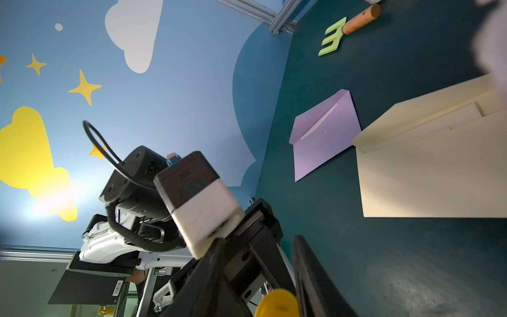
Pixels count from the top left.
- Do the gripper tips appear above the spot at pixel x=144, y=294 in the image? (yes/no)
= Yes.
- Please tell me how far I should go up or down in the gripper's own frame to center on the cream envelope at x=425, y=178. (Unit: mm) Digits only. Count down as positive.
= 38
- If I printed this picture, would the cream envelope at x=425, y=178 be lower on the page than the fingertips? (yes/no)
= No.
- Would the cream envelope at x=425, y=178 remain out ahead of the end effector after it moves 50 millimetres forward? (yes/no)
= Yes.
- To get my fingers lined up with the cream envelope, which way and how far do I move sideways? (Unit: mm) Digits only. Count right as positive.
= 199
